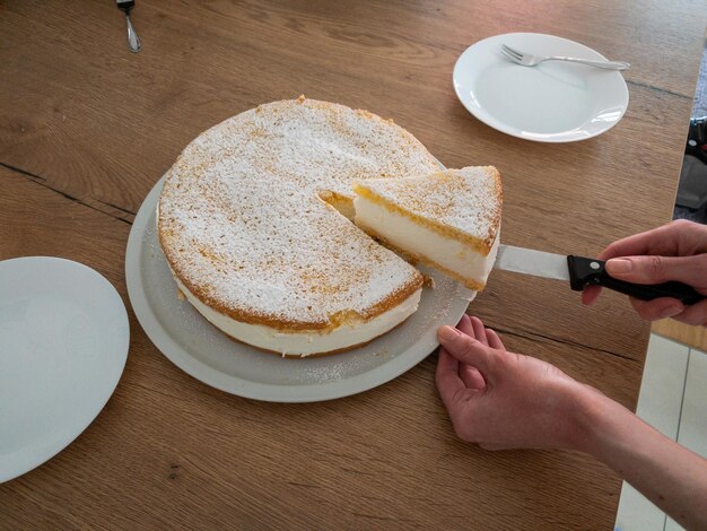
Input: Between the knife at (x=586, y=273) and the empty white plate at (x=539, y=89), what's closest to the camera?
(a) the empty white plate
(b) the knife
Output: b
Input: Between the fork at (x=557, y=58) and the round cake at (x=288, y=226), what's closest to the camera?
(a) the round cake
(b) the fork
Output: a
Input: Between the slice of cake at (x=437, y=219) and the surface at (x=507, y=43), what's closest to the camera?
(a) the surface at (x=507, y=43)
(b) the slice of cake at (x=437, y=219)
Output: b
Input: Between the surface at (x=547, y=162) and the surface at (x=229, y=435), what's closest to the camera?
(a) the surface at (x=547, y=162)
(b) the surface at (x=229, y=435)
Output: b
